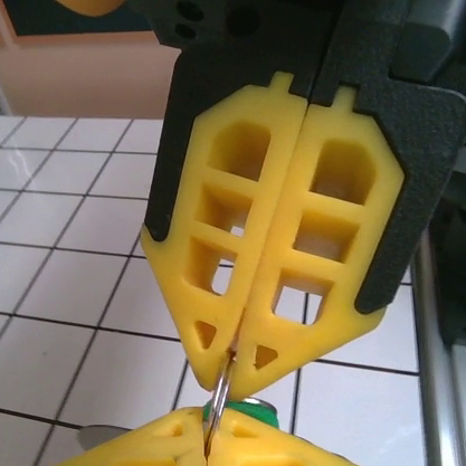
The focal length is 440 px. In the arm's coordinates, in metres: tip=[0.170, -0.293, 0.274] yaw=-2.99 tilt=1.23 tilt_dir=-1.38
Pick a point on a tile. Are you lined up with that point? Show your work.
Tile: at (70, 291)
Spot straight below the gripper: below the image
Gap right in the image: about -0.172 m
Gap up in the image: about 0.277 m
Image right, in the arm's axes = (cos(yaw), sin(yaw)) = (cos(-2.99), sin(-2.99)) = (-0.989, -0.151)
Image up, in the arm's axes = (-sin(yaw), cos(yaw)) = (0.151, -0.989)
Move = gap right * image right + gap up * image up = -0.172 * (-0.989, -0.151) + 0.277 * (0.151, -0.989) = (0.212, -0.248) m
New position = tip + move = (0.170, -0.293) + (0.212, -0.248) = (0.382, -0.541) m
Length of the move = sqrt(0.212^2 + (-0.248)^2) = 0.326 m
Lined up (within 0.02 m)? 0.326 >= 0.02, so no
